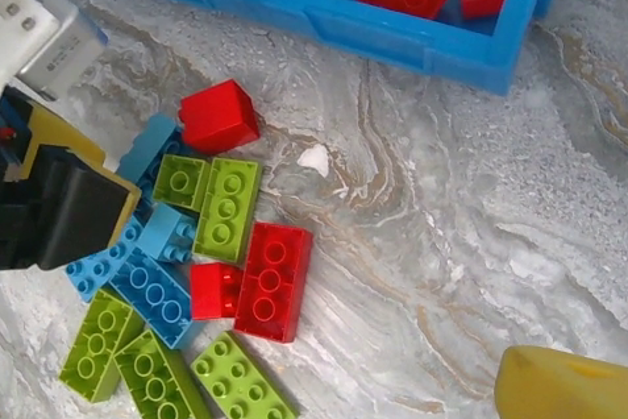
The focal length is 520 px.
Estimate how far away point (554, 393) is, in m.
0.077
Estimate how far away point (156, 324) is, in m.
0.312
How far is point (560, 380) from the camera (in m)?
0.076
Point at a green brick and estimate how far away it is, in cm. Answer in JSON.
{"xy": [246, 397], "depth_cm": 29.1}
